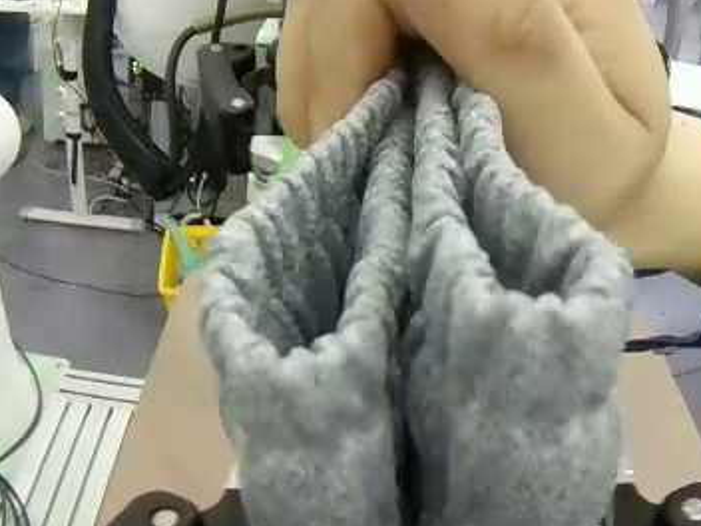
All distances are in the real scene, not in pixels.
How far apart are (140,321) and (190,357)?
59.41 inches

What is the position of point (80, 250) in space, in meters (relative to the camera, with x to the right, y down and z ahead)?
(-0.962, -0.034, 2.465)

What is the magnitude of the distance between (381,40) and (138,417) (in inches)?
23.92

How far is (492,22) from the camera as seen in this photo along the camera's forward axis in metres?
0.13

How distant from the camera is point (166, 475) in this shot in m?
0.63

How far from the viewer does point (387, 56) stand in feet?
0.53

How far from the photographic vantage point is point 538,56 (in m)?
0.14

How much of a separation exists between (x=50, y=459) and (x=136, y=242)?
1824 millimetres

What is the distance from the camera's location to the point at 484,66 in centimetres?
13.7

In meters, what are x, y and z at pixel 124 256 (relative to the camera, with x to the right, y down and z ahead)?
(-0.794, -0.016, 2.466)

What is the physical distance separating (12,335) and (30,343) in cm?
7.3

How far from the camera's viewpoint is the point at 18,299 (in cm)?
218.8

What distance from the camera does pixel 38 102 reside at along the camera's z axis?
332.6 centimetres

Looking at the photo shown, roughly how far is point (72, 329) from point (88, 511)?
1469 millimetres

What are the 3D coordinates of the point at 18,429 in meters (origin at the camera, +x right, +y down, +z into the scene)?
(-0.408, 0.206, 0.811)

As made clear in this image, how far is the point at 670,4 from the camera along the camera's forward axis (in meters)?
3.99

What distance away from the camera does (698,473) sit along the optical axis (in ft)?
2.16
